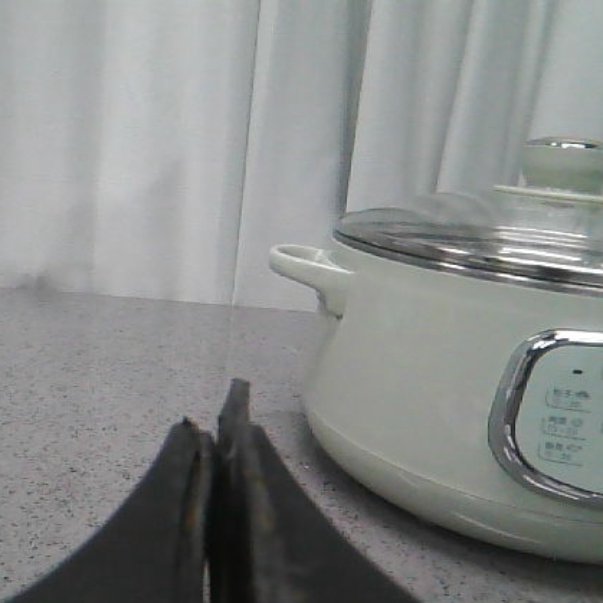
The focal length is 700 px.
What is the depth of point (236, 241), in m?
0.782
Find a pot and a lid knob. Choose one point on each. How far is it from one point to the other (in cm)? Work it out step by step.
Pot: at (497, 377), depth ≈ 30.2 cm
Lid knob: at (570, 164), depth ≈ 37.0 cm
Difference across the image ≈ 12.3 cm
Depth difference = 37.0 - 30.2 = 6.8 cm
Distance = sqrt(difference across the image^2 + depth difference^2) = sqrt(12.3^2 + 6.8^2) = 14.1 cm
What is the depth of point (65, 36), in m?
0.717
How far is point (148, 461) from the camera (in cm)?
39.9
